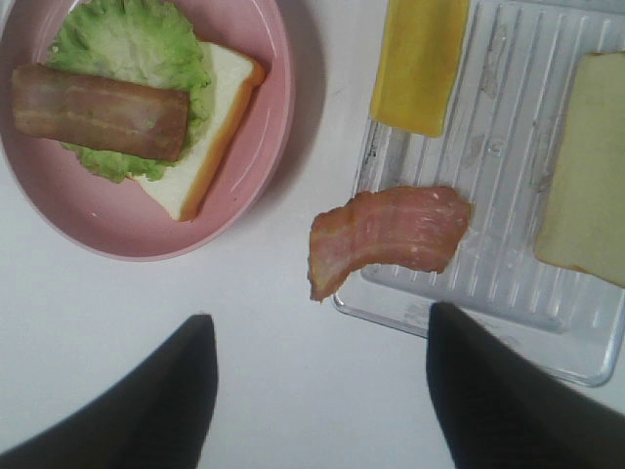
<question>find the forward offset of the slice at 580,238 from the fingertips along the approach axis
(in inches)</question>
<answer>4.0 in</answer>
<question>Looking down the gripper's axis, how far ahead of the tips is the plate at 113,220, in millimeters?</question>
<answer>205 mm</answer>
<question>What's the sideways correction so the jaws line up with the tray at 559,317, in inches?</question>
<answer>right: 5.4 in</answer>
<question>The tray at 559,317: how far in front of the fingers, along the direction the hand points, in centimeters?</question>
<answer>13.0 cm</answer>
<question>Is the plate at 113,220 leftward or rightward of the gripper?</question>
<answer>left</answer>
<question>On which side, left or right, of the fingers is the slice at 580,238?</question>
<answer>right</answer>
